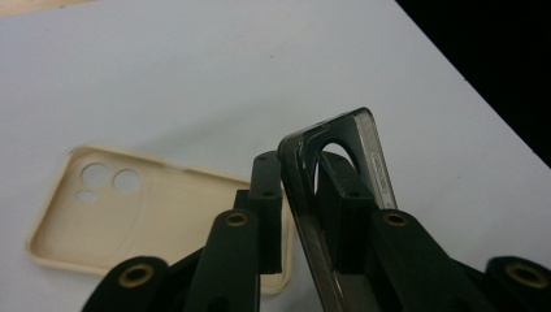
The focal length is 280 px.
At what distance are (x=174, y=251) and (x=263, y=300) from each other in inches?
2.83

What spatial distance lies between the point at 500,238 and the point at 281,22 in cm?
33.1

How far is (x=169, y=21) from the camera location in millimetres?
276

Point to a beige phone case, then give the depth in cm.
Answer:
[130,213], 19.7 cm

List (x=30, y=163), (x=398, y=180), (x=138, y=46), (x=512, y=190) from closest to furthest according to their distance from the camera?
(x=30, y=163) < (x=138, y=46) < (x=398, y=180) < (x=512, y=190)

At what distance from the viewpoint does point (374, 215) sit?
0.07 m

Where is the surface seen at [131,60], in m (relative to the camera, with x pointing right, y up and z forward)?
(-0.126, 0.084, 0.247)

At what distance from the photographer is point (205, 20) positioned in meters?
0.29

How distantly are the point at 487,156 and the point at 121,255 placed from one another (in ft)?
1.27

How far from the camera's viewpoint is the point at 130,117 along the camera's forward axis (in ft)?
0.74

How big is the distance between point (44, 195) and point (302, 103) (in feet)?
0.72

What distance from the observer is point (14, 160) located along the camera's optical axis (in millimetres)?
189

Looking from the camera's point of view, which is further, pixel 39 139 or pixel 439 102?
pixel 439 102

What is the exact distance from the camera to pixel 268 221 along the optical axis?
79 mm

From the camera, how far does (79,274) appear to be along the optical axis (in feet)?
0.57

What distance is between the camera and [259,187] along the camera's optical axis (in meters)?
0.08

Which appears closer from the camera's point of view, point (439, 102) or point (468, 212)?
point (468, 212)

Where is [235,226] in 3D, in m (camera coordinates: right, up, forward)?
(-0.010, -0.017, 0.069)
